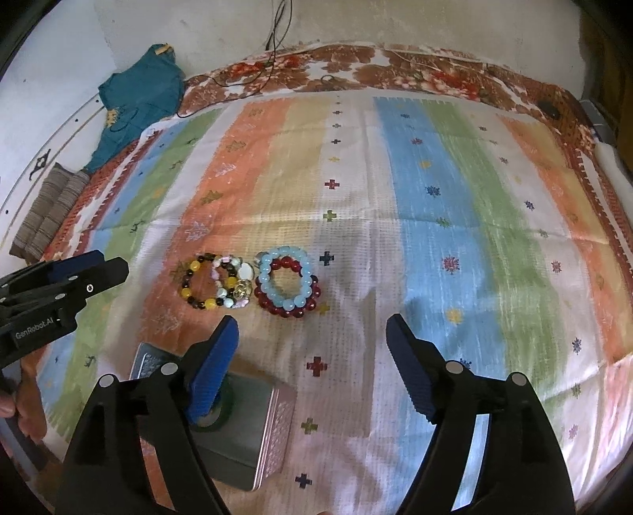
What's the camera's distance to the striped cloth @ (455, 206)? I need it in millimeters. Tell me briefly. About 285 millimeters.
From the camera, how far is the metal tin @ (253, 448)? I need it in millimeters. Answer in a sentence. It's about 124 millimeters away.
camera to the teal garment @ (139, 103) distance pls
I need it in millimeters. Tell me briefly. Looks like 568 millimeters.
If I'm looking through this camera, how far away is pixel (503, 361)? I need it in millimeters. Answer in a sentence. It's about 180 millimeters away.
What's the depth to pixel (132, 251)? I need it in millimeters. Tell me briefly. Estimated at 318 millimeters.
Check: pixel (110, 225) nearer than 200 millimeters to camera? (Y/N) N
